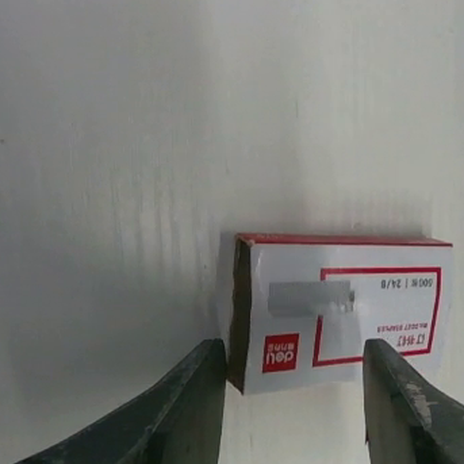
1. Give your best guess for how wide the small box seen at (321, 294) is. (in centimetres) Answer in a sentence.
Side to side, the width of the small box seen at (321, 294) is about 3.9 cm.
